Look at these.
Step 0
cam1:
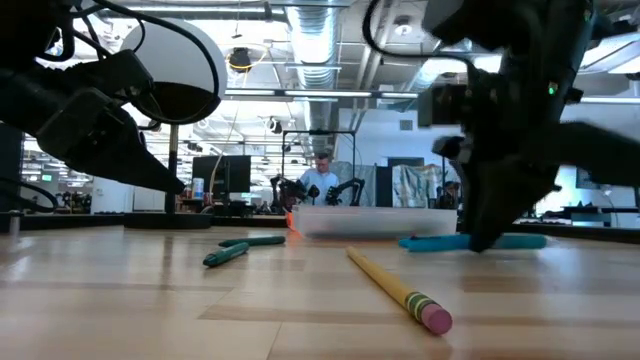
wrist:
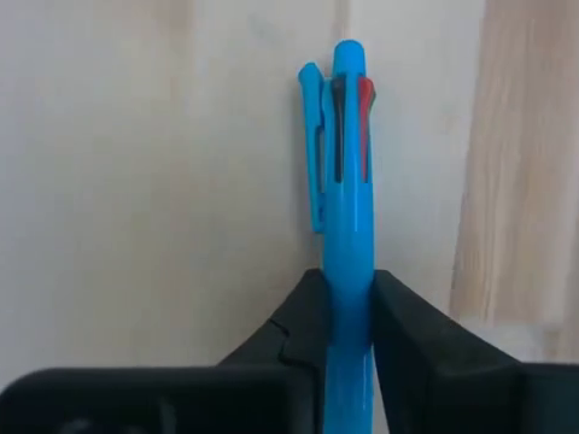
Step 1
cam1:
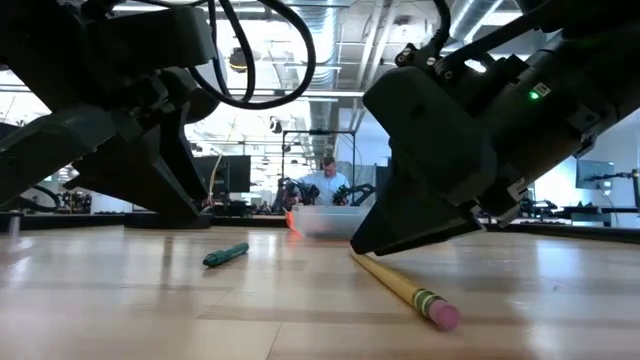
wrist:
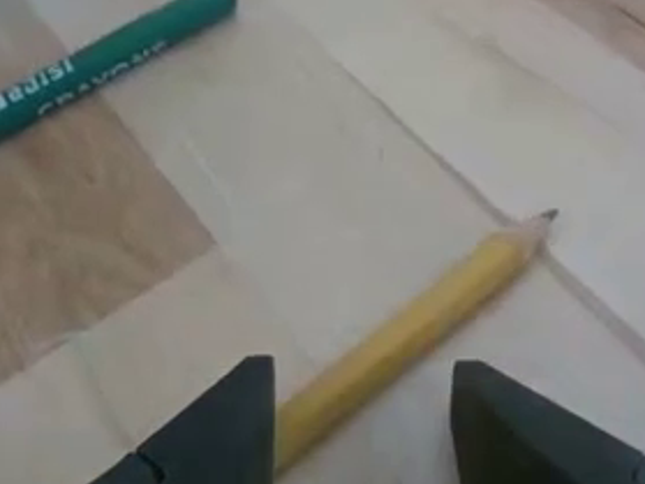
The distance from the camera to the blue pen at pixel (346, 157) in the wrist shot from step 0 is 9.9 cm.
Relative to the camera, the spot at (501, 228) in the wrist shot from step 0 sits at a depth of 12.2 cm.
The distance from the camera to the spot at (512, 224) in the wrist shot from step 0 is 12.3 cm.
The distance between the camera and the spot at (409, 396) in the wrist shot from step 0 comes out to 6.6 cm.
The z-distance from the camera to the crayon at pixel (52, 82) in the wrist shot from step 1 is 15.6 cm.
